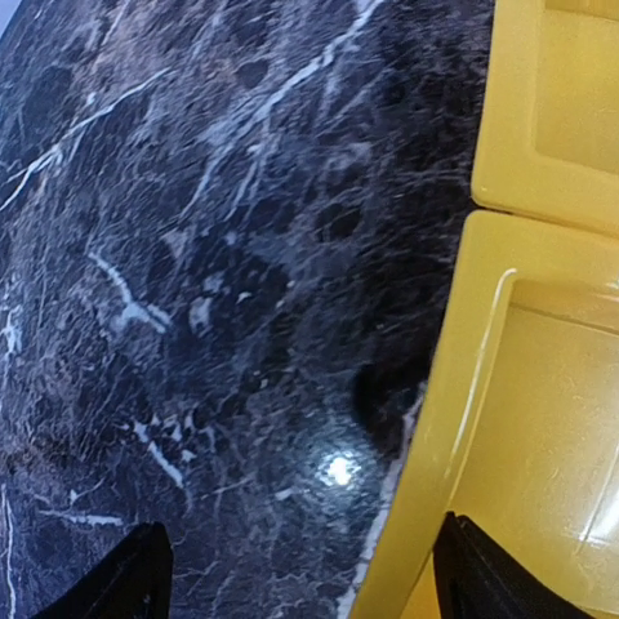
Query: Would the tool's pointing direction hit within 0.04 meters of the yellow bin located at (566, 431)? Reply YES or NO.
Result: NO
Query: The yellow bin: how far in front of the fingers, along the direction the hand points in m?
Result: 0.027
